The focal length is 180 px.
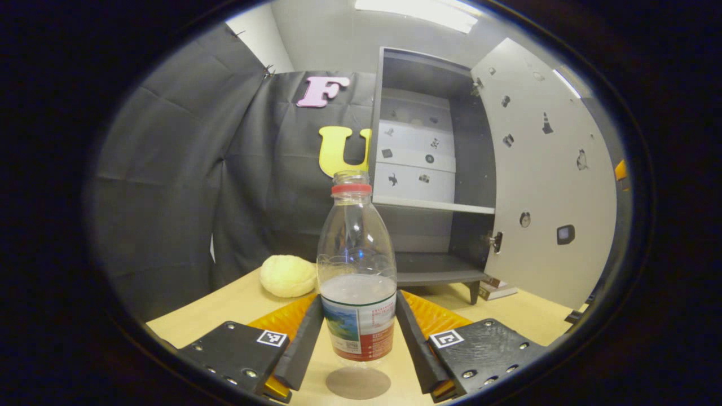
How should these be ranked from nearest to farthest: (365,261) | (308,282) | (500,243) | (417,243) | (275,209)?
(365,261) < (500,243) < (308,282) < (417,243) < (275,209)

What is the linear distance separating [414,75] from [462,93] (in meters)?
0.244

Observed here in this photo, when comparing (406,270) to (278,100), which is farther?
(278,100)

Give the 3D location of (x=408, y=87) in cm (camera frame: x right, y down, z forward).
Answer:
(24.4, -67.5, 70.1)

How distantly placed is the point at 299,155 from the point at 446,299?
0.951 metres

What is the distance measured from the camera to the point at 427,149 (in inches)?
28.42

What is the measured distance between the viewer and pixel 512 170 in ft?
1.138

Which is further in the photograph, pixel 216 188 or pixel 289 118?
pixel 289 118

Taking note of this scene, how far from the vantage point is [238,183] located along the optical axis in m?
0.793

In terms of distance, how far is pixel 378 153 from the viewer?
71.8 cm

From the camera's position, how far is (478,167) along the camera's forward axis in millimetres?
533

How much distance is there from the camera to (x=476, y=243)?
493mm

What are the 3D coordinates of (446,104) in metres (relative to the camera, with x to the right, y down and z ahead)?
(0.459, -0.609, 0.740)

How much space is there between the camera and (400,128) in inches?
28.70

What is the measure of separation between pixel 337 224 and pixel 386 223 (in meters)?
0.583

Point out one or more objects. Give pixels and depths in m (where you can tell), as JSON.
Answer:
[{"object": "grey cabinet", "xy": [434, 169], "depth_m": 0.717}, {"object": "clear plastic bottle", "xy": [356, 265]}, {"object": "round grey coaster", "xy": [357, 383]}]

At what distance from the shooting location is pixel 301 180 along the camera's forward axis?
83.5 centimetres

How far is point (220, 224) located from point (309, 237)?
531 mm
